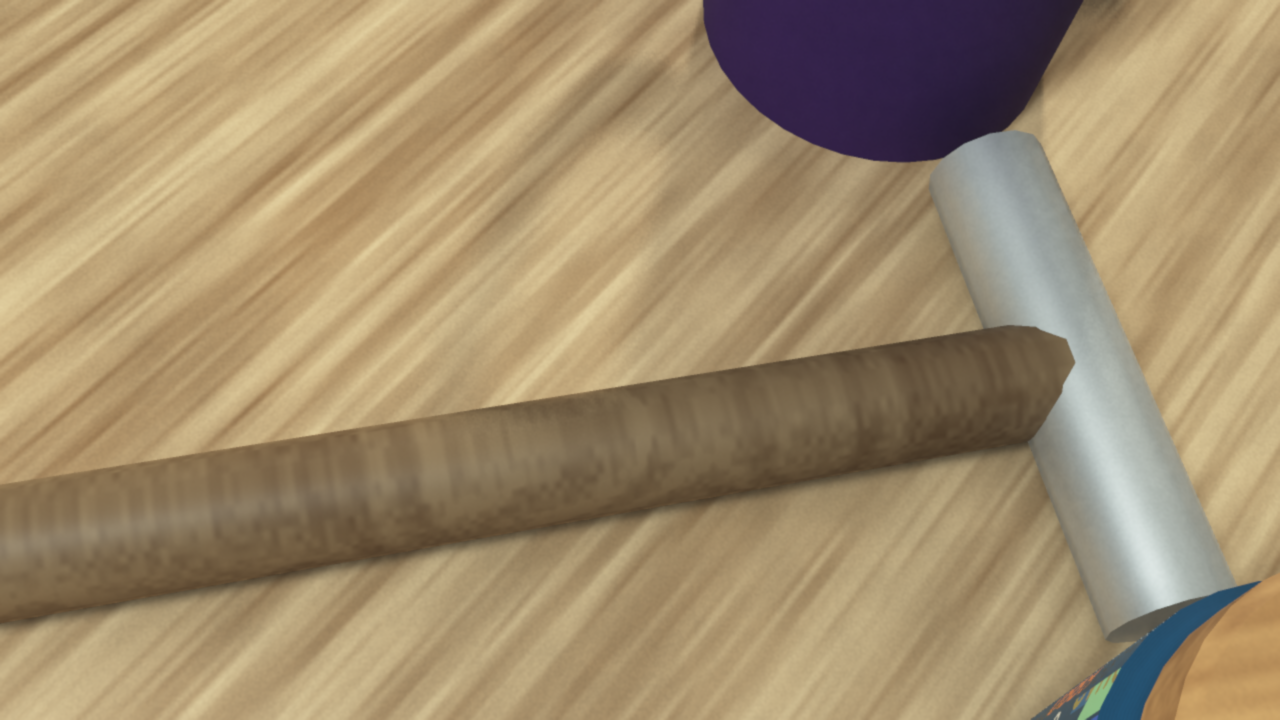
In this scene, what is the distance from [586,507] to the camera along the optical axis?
27.1cm

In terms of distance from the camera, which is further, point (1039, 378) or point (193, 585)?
point (1039, 378)

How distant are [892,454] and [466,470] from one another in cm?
8.6

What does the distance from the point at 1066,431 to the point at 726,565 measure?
0.242ft

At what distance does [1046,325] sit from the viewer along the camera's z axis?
29.2 cm

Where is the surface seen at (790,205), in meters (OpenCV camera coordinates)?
(0.035, -0.036, 0.330)

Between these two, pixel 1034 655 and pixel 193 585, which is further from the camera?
pixel 1034 655

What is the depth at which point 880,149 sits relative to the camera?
335 mm

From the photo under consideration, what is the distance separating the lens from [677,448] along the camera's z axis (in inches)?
10.64

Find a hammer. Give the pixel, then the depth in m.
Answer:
[689,443], 0.271 m

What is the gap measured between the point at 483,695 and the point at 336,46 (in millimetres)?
162

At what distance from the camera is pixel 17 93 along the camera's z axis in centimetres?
32.2

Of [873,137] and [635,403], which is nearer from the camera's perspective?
[635,403]

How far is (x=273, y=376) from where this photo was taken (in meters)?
0.295

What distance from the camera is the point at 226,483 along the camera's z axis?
0.255m

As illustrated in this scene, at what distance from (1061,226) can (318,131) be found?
0.169m

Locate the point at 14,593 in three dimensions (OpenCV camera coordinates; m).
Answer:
(-0.110, 0.041, 0.248)

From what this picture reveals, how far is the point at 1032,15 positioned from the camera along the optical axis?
0.987 feet
